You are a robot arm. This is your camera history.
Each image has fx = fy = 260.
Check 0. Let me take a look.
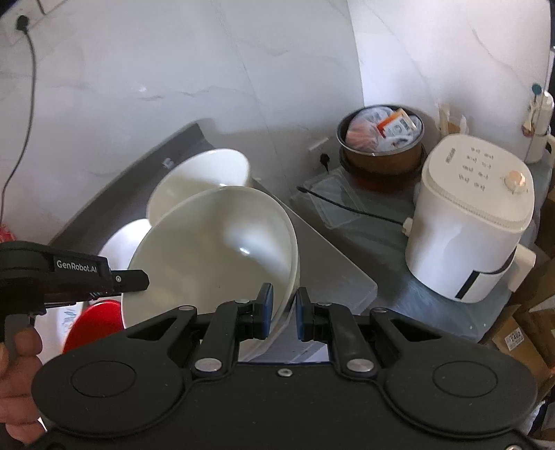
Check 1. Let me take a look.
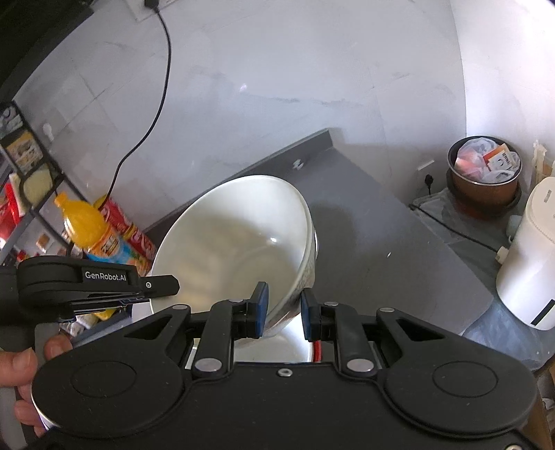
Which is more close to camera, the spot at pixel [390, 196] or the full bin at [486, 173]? Out of the spot at pixel [390, 196] and the full bin at [486, 173], closest to the camera is the spot at pixel [390, 196].
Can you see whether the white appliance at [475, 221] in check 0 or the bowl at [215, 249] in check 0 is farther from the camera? Between the white appliance at [475, 221] in check 0 and the bowl at [215, 249] in check 0, the one lying at greater depth is the white appliance.
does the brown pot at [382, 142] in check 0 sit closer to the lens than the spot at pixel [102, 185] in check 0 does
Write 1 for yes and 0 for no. 0
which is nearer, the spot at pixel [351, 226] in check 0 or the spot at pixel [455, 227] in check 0 Depth-wise, of the spot at pixel [351, 226] in check 0 and the spot at pixel [455, 227] in check 0, the nearer is the spot at pixel [455, 227] in check 0.
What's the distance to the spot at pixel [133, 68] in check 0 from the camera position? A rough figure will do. The spot at pixel [133, 68] in check 0 sits 378 mm from the camera.
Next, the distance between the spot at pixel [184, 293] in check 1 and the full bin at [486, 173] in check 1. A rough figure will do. Taking depth into account, the spot at pixel [184, 293] in check 1 and the full bin at [486, 173] in check 1 are 706 mm apart.
